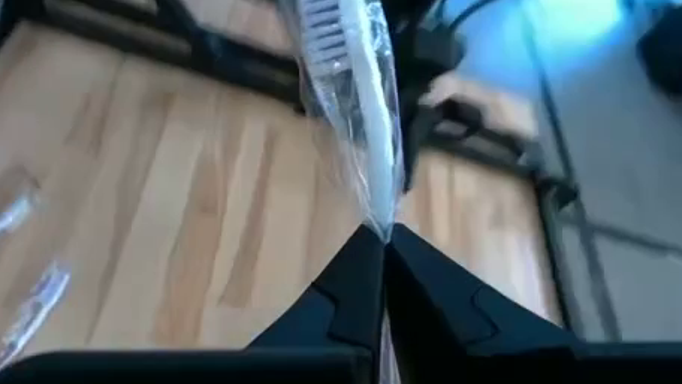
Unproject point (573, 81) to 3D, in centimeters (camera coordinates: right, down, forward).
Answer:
(124.1, -59.2, 255.5)

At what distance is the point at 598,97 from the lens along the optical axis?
2.581 m

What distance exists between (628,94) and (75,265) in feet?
9.938

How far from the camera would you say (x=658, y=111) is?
2.767m

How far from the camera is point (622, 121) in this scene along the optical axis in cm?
255.8

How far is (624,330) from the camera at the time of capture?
185.1cm

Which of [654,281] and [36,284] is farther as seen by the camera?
[654,281]

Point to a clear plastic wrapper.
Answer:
(350, 38)

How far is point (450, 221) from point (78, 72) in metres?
0.486

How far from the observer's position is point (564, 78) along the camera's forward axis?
2.538 m

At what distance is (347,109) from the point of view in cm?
10.6

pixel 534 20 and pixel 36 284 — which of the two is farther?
pixel 534 20

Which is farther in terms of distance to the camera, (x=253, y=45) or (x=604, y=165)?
(x=604, y=165)

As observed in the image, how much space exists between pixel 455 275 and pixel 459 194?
61.8 centimetres

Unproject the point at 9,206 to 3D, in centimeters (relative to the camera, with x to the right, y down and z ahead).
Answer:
(-30.1, 1.3, 44.2)

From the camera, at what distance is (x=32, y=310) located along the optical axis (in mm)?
413

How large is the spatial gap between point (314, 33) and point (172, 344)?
0.405 m

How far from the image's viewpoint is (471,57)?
2.312m
